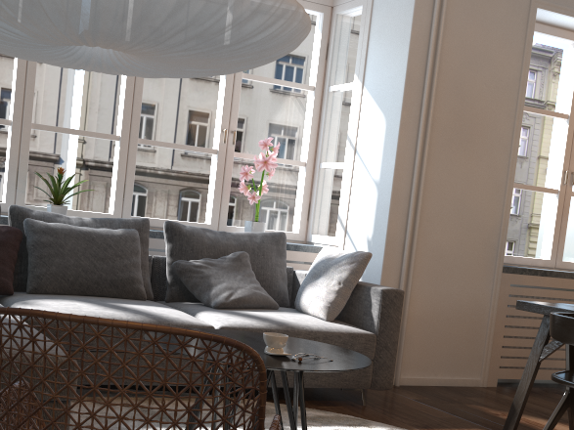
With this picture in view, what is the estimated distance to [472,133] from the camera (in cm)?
566

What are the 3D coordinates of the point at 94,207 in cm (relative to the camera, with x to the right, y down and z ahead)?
(-1228, -48, 5460)

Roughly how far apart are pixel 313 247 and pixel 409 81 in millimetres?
1256

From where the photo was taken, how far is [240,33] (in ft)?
9.00

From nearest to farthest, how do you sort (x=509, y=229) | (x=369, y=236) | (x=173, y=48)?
(x=173, y=48) < (x=369, y=236) < (x=509, y=229)

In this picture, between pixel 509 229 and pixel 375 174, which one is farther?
pixel 509 229

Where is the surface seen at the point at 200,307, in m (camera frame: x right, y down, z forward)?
(-0.47, 0.51, 4.71)

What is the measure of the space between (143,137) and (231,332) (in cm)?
5253

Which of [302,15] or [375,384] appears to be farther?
[375,384]

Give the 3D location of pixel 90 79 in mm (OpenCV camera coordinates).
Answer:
(-12487, -8586, 54949)

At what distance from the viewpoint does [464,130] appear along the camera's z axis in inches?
222

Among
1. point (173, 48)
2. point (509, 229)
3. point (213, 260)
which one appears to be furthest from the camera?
point (509, 229)

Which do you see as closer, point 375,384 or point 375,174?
point 375,384

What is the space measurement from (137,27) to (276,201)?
5241 centimetres

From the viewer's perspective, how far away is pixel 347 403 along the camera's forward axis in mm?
4709

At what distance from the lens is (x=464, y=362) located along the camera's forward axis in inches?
226

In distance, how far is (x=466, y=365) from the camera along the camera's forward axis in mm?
5738

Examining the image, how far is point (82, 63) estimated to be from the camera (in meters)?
3.22

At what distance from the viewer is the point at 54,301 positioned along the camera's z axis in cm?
416

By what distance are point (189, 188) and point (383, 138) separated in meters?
49.9

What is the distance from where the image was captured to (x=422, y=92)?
5454 millimetres

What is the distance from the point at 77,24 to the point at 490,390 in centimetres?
404

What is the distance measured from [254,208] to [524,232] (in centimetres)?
1837
